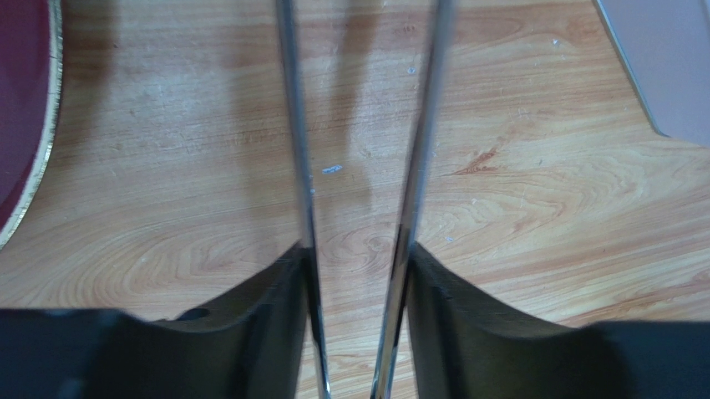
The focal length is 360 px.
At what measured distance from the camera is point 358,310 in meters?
0.206

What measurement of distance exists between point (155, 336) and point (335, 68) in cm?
12.3

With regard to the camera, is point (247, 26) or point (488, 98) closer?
point (247, 26)

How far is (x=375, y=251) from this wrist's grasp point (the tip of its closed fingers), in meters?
0.041

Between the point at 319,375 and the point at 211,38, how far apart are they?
0.633ft

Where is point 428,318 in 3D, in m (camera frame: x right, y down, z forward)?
(0.019, 0.033, 0.102)

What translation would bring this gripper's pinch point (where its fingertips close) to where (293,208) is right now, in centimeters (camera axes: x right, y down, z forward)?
(-3.0, -1.6, 1.7)

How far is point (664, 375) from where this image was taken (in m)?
0.030

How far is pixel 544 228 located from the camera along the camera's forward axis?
21.3 centimetres

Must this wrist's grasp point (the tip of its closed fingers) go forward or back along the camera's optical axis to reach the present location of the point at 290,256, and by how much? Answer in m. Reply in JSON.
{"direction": "back", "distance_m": 0.030}

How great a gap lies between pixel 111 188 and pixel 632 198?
279 millimetres

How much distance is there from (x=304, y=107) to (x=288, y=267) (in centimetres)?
7.0

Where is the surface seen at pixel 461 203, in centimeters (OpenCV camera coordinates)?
(5.3, 0.0, 18.9)

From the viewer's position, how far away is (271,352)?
8.4 centimetres

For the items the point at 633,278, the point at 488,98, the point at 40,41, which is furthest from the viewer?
the point at 633,278

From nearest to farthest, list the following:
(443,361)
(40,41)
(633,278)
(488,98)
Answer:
(443,361)
(40,41)
(488,98)
(633,278)

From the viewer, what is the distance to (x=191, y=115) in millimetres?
137

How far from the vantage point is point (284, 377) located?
0.099 metres

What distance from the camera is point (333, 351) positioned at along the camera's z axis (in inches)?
8.48

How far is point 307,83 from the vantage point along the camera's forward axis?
0.143 m

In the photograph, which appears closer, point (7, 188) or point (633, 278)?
point (7, 188)

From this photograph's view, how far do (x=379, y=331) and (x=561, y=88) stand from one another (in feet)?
0.541

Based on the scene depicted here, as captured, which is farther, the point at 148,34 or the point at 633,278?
the point at 633,278

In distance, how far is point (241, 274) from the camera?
175 mm

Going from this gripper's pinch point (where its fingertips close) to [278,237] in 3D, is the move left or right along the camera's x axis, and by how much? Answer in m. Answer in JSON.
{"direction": "left", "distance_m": 0.038}

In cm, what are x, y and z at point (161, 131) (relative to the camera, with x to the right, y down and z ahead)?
(-7.6, -2.7, 13.7)

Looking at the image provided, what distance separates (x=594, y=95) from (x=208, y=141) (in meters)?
0.184
